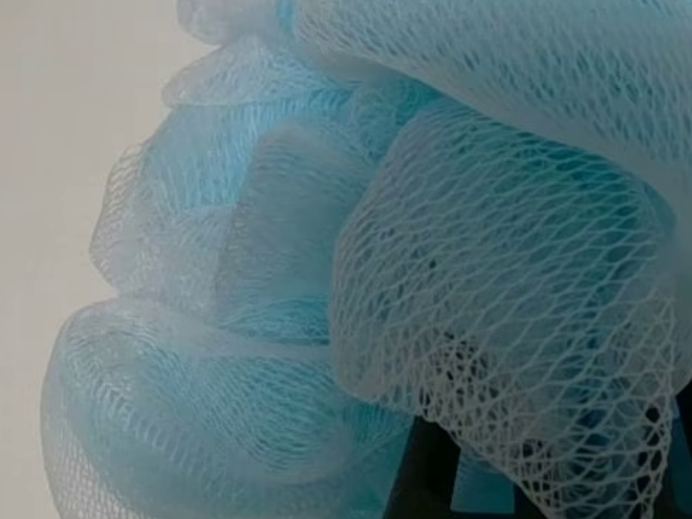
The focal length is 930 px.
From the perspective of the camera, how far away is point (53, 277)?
403 millimetres

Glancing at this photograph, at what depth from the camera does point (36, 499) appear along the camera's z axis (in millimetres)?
357

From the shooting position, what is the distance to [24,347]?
0.387 metres

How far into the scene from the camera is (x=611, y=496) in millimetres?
83

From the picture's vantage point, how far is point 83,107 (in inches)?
17.60
